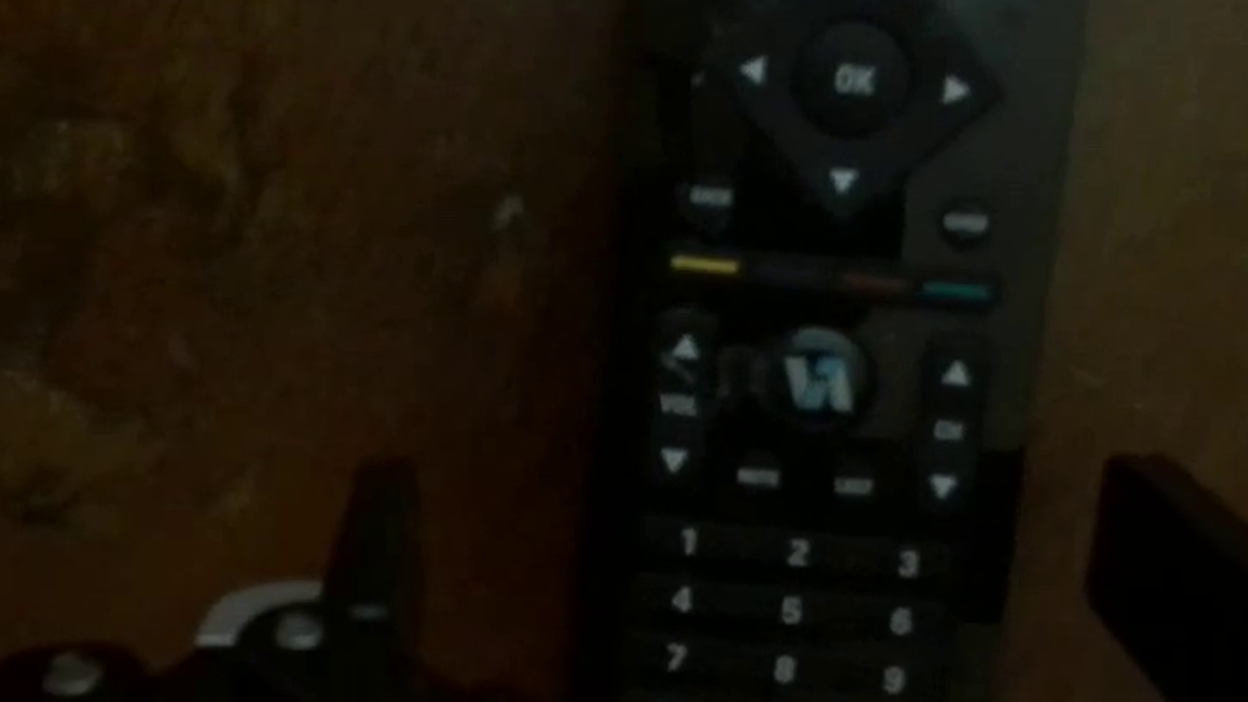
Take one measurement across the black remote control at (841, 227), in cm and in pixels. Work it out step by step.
Actual span ~ 5.2 cm
Opposite edges: (627, 203), (1051, 251)
Span in the image = sqrt((1051 - 627)**2 + (251 - 203)**2) = 427 px
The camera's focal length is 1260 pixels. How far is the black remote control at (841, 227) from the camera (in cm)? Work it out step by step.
Depth = focal length * actual span / span in the image = 1260 * 5.2 / 427 = 15.3 cm
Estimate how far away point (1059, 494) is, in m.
0.186
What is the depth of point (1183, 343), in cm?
18.4
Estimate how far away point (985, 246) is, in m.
0.155
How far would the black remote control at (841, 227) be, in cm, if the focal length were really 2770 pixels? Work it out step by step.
Depth = focal length * actual span / span in the image = 2770 * 5.2 / 427 = 33.7 cm
